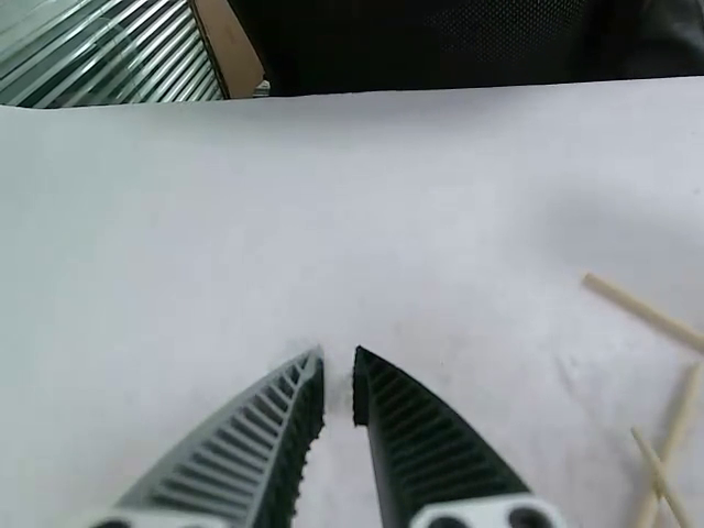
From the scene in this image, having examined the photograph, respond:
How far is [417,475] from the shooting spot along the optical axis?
0.287 ft

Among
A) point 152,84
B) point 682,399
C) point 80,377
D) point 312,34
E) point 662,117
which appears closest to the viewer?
point 682,399

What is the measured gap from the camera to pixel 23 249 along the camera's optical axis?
34.8cm

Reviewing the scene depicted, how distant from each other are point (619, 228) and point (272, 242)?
209mm

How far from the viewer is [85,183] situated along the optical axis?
40.2 cm

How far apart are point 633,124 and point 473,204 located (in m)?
0.15

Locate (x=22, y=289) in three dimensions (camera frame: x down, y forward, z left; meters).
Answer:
(0.016, 0.318, 0.211)

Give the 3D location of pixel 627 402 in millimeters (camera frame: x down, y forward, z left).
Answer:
(59, 214, -118)

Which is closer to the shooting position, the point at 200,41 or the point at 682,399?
the point at 682,399

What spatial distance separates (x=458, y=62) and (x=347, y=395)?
0.40 meters

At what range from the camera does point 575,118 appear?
38.0 centimetres

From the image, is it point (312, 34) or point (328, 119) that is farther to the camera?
point (312, 34)

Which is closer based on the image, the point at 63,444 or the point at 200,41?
the point at 63,444

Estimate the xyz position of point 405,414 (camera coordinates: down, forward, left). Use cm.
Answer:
(3.2, 10.6, -1.1)

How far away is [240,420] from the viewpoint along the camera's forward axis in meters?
0.10

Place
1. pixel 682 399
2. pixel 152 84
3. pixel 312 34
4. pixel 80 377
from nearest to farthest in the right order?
pixel 682 399
pixel 80 377
pixel 312 34
pixel 152 84

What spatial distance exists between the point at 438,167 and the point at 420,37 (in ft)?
0.69

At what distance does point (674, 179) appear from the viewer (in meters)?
0.31

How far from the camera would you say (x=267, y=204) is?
0.35 meters

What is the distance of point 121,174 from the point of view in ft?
1.33

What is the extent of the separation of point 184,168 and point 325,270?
7.01 inches

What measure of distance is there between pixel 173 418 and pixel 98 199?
0.22 metres

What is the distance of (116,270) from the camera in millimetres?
319
